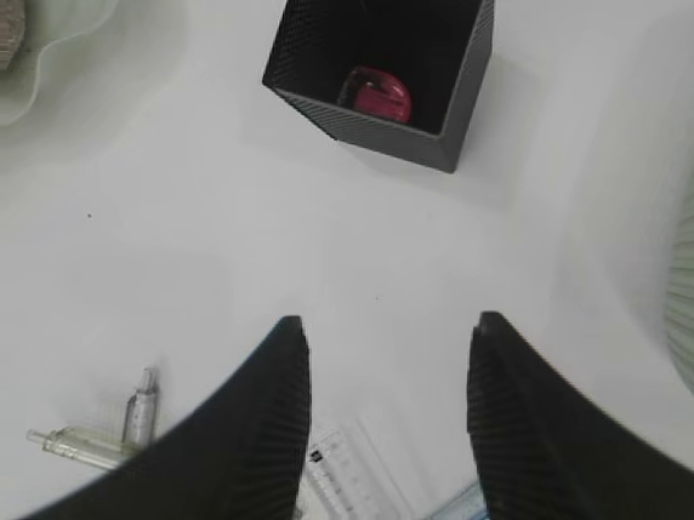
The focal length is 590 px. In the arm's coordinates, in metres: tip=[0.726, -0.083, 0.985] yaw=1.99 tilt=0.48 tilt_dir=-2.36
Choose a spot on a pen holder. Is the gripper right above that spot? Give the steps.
Pen holder: pixel (400, 7)
Where the gripper would land: (443, 260)
Offset right in the image ~ -0.019 m
Offset up in the image ~ 0.125 m
Image right, in the arm's axes = (cos(yaw), sin(yaw)) = (cos(1.99), sin(1.99)) = (-0.407, 0.913)
Image up, in the arm's axes = (-sin(yaw), cos(yaw)) = (-0.913, -0.407)
Move = offset right * image right + offset up * image up = -0.019 * (-0.407, 0.913) + 0.125 * (-0.913, -0.407) = (-0.106, -0.068) m
Goal = tip + move = (0.726, -0.083) + (-0.106, -0.068) = (0.620, -0.151) m
Distance to move = sqrt((-0.106)**2 + (-0.068)**2) = 0.126 m
Lined up (within 0.02 m)? 0.126 >= 0.02, so no
